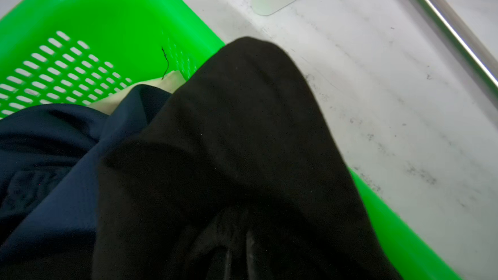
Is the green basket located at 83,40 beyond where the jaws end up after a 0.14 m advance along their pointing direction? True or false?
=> False.
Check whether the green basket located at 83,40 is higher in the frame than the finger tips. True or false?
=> True.
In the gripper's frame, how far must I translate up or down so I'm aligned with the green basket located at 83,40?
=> 0.083 m up.
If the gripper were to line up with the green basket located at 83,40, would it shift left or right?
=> Left.
